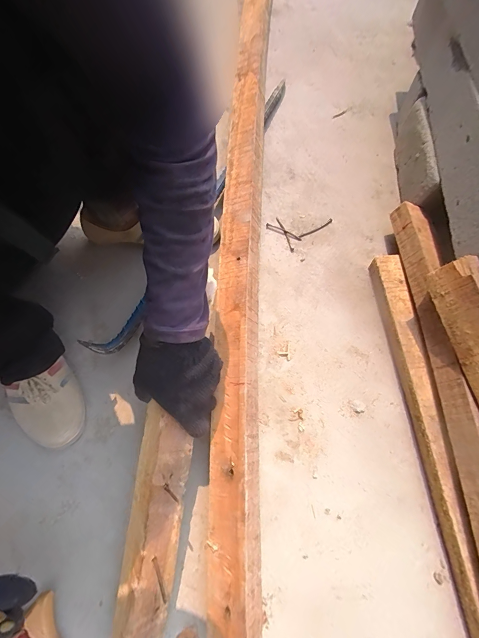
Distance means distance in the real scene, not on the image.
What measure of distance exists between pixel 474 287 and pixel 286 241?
303mm

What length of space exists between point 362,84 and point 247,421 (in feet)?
2.93

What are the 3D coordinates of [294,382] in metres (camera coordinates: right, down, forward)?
(0.088, 0.102, 0.485)

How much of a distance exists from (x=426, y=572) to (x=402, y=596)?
0.04m

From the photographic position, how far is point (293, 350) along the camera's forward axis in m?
0.50

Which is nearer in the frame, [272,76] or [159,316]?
[159,316]

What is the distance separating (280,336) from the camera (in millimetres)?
510

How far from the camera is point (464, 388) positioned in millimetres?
397

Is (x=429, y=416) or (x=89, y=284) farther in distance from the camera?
(x=89, y=284)

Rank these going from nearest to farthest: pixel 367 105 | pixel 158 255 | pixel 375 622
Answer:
pixel 158 255, pixel 375 622, pixel 367 105

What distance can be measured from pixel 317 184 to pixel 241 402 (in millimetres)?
480

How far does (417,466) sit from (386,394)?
0.11m

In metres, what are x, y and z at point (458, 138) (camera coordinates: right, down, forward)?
(0.343, -0.283, 0.473)

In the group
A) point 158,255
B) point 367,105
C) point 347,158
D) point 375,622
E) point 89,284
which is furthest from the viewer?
point 367,105

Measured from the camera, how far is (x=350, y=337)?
0.51 metres

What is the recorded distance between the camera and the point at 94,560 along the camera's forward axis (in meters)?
0.40

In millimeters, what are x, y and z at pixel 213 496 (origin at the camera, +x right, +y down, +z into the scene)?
(-33, 225, 383)

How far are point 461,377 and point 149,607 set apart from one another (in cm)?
47.2

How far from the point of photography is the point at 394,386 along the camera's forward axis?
0.48m

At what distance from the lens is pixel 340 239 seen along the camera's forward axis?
57.8cm

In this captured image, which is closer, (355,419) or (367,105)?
(355,419)

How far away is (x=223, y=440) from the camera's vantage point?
396 mm

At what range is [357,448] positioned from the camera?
17.63 inches
